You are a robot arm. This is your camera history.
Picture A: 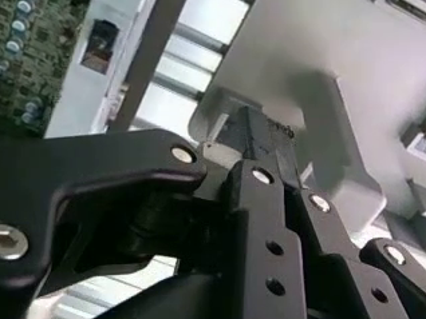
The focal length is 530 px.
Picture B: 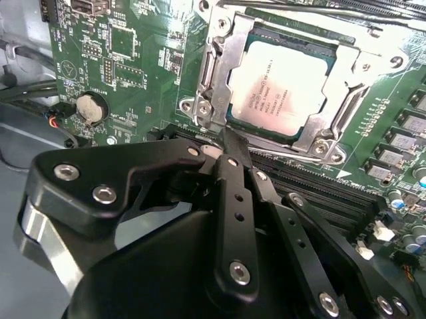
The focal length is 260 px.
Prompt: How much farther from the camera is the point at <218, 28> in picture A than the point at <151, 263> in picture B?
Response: 294 millimetres

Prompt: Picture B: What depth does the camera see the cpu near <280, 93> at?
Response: Approximately 136 millimetres

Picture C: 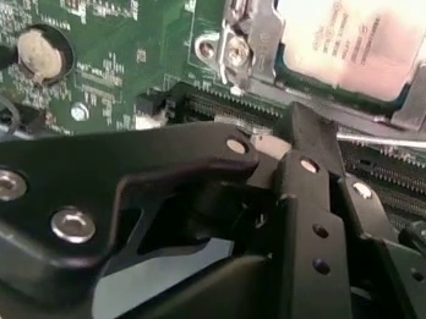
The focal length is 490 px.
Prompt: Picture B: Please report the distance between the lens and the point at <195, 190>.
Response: Approximately 118 millimetres

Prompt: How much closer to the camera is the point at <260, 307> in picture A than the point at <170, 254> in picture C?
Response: 39 millimetres

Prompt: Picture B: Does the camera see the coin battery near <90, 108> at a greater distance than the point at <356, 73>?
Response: Yes

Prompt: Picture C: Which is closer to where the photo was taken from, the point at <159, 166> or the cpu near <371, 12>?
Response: The point at <159, 166>

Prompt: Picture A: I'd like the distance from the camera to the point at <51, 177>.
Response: Approximately 90 millimetres

